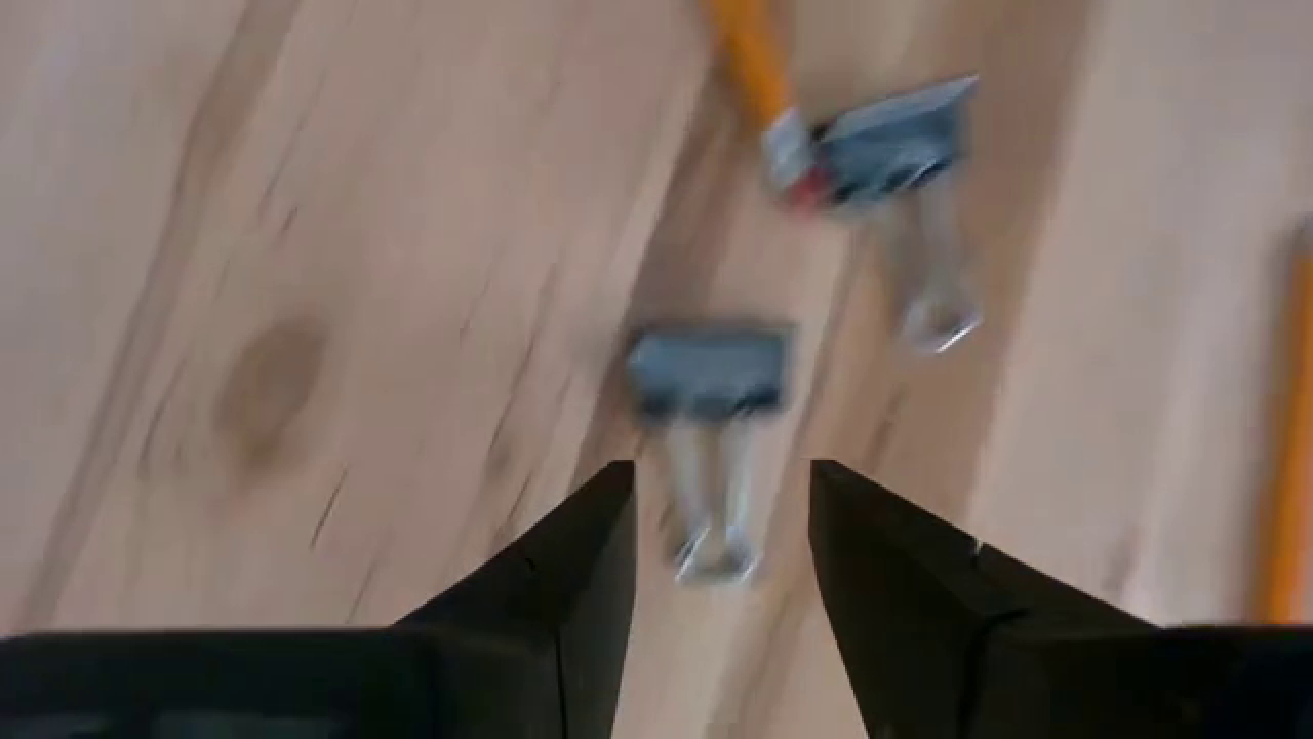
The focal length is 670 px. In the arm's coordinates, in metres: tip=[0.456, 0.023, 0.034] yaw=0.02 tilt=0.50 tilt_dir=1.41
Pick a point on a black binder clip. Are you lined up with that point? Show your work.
Black binder clip: pixel (706, 378)
Going straight down, the gripper lands at: (702, 478)
Gap right in the image ≈ 0.000 m
Gap up in the image ≈ 0.021 m
Image right, in the arm's axes = (cos(yaw), sin(yaw)) = (cos(0.02), sin(0.02)) = (1.000, 0.020)
Image up, in the arm's axes = (-sin(yaw), cos(yaw)) = (-0.020, 1.000)
Move = gap right × image right + gap up × image up = 0.000 × (1.000, 0.020) + 0.021 × (-0.020, 1.000) = (0.000, 0.021) m
Goal = tip + move = (0.456, 0.023) + (0.000, 0.021) = (0.456, 0.044) m
Length of the move = √(0.000² + 0.021²) = 0.021 m
Lined up (within 0.02 m)? 0.021 ≥ 0.02, so no
